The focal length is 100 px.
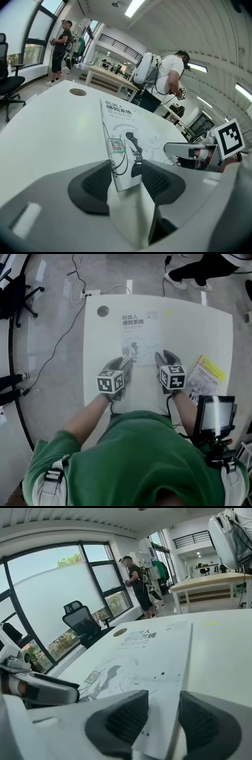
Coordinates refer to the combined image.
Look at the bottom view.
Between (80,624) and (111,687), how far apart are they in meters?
1.794

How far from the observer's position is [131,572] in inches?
77.21

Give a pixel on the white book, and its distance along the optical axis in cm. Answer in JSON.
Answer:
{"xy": [141, 657], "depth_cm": 16.4}

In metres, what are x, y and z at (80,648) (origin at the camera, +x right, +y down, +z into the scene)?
(-0.889, 0.275, 2.086)

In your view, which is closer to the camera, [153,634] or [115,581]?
[153,634]

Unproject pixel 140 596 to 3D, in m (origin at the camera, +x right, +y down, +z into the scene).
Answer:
(0.267, -0.753, 2.029)

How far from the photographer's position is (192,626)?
0.581 feet

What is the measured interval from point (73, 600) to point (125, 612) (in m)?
1.345

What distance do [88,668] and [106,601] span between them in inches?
106.53

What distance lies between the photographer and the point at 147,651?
17.1 centimetres

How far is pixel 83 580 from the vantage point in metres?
2.347

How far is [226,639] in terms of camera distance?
0.120 m

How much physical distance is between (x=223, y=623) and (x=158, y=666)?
0.176 m

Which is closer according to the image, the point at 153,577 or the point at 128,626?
the point at 128,626

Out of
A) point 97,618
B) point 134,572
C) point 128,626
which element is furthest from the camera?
point 97,618

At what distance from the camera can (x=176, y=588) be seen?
1070 mm

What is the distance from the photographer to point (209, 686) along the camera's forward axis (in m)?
0.084

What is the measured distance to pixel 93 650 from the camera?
35.2 cm
